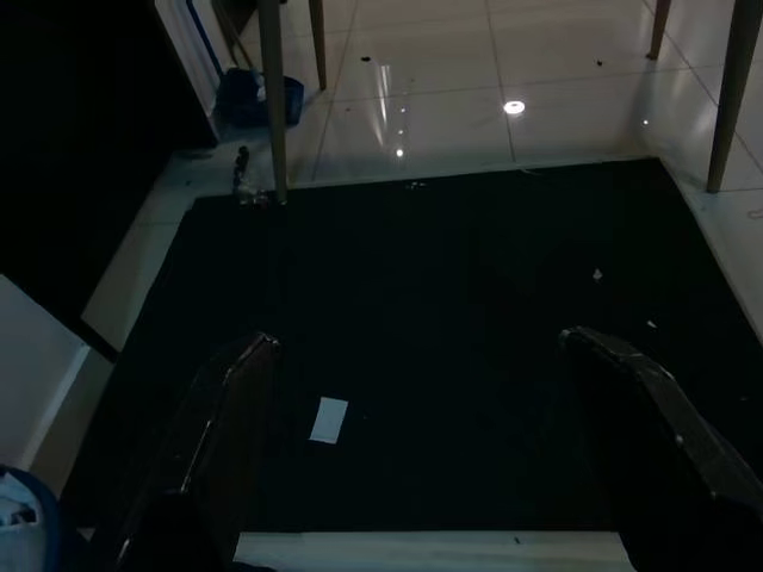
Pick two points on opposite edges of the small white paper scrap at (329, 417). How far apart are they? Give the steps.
Real size ≈ 7.7 cm
Opposite edges: (323, 441), (335, 399)
Apparent size = √((335 − 323)² + (441 − 399)²) = 44 px
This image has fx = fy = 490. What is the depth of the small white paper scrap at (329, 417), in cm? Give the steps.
Depth = focal length × real size / apparent size = 490 × 7.7 / 44 = 85.8 cm
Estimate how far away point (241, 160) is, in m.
1.439
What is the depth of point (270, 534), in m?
0.806
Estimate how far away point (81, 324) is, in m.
1.006
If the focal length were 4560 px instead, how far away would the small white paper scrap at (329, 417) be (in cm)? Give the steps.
Depth = focal length × real size / apparent size = 4560 × 7.7 / 44 = 798.0 cm
